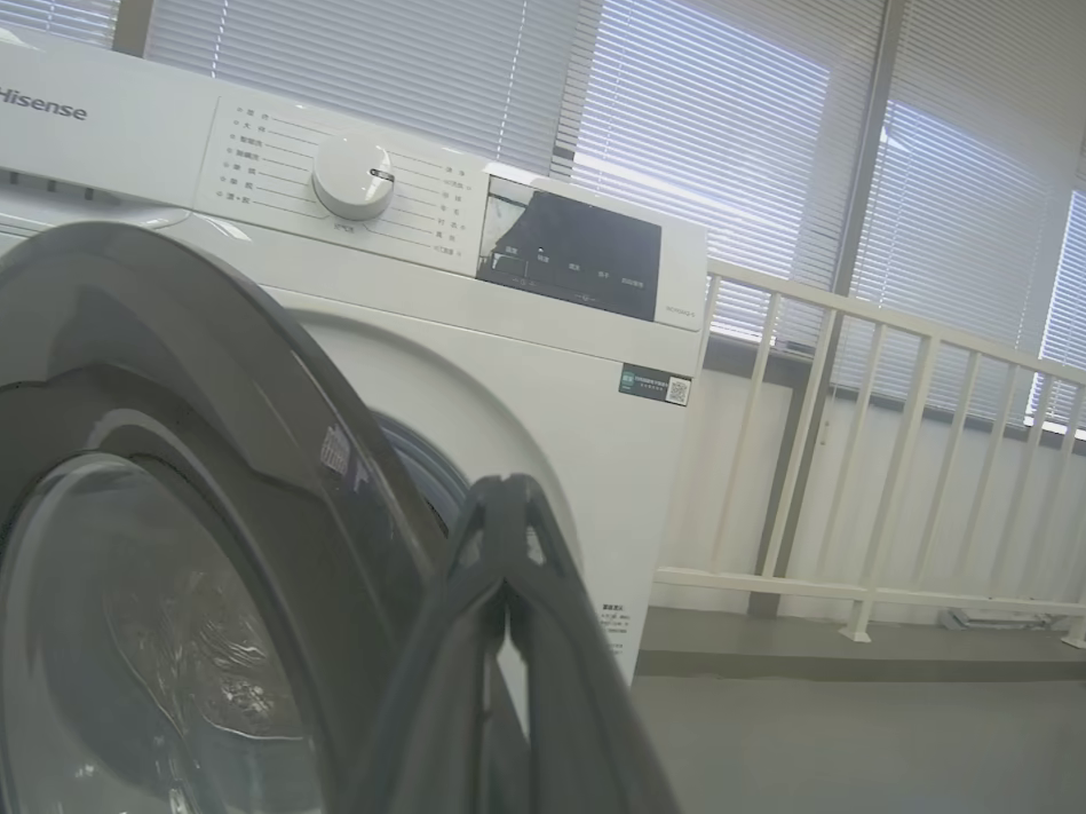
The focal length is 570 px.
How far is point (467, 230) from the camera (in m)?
0.42
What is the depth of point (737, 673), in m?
1.36
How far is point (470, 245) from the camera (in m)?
0.42
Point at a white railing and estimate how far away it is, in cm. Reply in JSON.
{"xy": [1028, 558], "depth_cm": 166.5}
